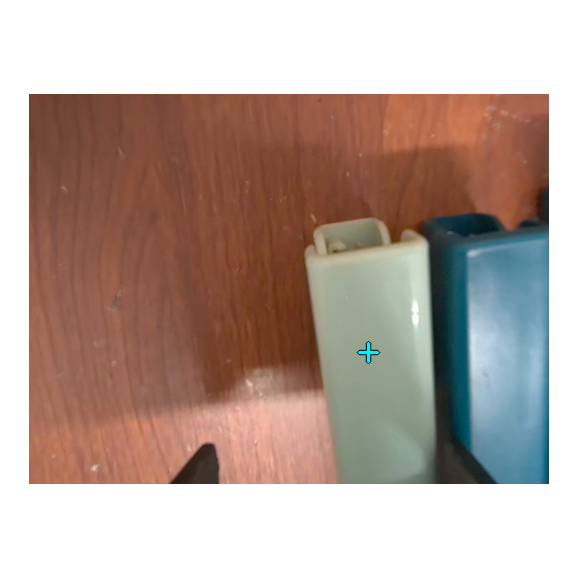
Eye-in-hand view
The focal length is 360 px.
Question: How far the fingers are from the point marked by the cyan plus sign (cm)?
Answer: 3.2

